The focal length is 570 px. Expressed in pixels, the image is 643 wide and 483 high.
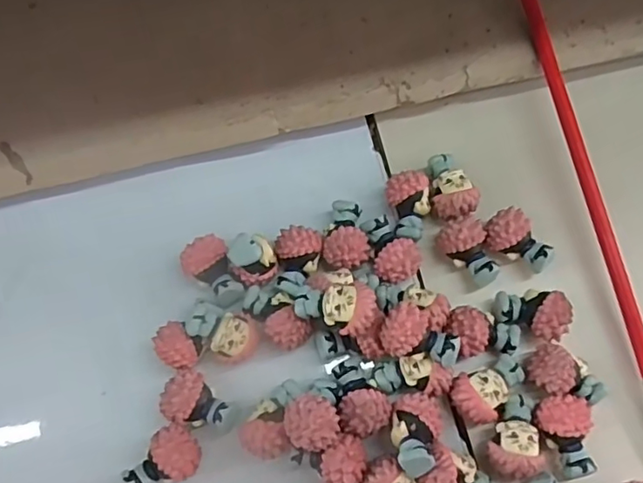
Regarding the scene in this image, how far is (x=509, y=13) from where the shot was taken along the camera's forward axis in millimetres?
263

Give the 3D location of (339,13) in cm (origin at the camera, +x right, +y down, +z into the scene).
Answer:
(0.8, -10.8, 26.8)

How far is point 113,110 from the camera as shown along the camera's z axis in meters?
0.248

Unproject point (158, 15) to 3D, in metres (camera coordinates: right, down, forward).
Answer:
(-0.077, -0.106, 0.265)

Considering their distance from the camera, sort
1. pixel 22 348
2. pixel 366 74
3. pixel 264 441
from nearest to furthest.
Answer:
pixel 264 441
pixel 22 348
pixel 366 74

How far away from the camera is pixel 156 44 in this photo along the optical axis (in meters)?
0.258

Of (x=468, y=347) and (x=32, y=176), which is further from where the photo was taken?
(x=32, y=176)

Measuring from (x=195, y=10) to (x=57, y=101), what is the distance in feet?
0.249

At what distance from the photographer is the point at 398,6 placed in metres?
0.269

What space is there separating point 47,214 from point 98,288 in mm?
39

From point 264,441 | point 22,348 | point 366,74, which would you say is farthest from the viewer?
point 366,74

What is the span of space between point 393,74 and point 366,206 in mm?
61

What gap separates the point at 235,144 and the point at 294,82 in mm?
39

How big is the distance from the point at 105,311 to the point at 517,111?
207mm

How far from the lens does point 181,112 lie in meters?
0.247

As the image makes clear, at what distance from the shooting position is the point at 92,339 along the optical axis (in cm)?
22.5

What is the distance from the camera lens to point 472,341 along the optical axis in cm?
21.7

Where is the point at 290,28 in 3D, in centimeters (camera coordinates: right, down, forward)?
(-1.5, -10.0, 26.5)

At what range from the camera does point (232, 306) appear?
0.758 feet

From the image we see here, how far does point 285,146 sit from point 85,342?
0.121 metres

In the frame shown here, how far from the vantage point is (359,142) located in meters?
0.265

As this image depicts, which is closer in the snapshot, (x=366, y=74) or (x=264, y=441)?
(x=264, y=441)

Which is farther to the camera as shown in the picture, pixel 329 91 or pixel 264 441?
pixel 329 91
